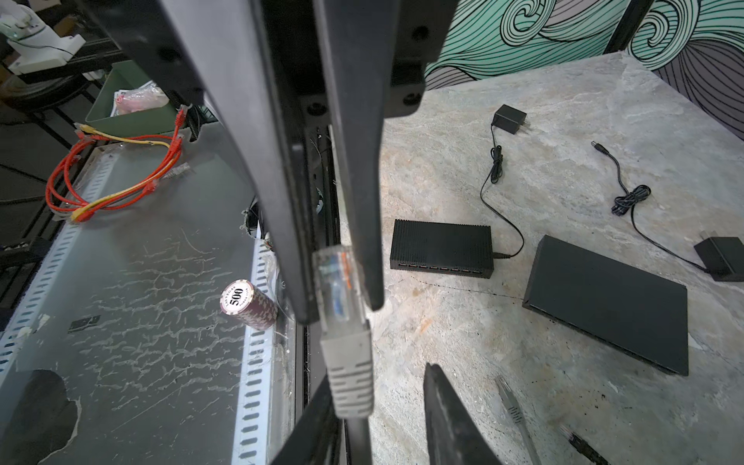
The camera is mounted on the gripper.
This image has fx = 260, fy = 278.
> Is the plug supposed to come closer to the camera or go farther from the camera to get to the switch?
farther
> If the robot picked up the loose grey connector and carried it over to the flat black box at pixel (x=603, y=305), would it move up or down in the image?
up
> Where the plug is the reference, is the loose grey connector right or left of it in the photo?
right
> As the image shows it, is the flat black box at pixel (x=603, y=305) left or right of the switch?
right
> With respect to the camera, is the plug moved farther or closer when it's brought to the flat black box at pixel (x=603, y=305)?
farther
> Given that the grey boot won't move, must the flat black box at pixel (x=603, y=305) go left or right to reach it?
left
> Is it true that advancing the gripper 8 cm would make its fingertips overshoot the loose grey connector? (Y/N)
N
